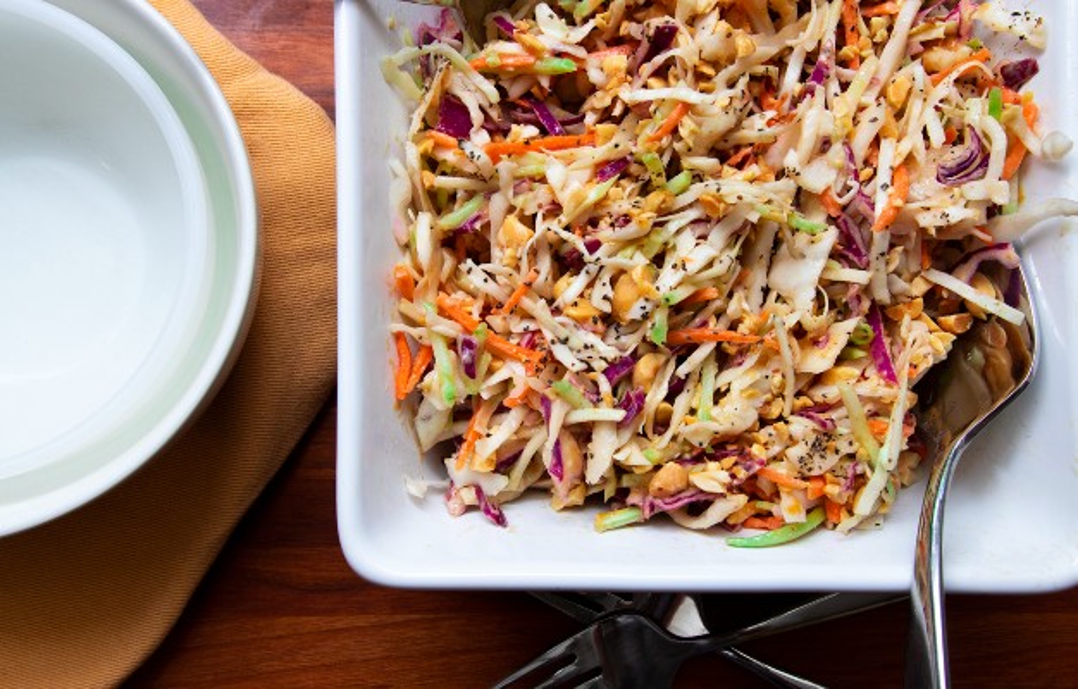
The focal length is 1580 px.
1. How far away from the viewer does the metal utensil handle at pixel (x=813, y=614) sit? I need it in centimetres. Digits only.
57.3
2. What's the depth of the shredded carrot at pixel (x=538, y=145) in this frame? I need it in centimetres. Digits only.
52.5
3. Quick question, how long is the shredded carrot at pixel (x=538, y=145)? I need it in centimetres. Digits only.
3.7
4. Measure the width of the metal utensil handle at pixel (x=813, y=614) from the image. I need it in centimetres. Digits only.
0.8
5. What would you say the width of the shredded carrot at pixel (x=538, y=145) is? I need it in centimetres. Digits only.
0.3
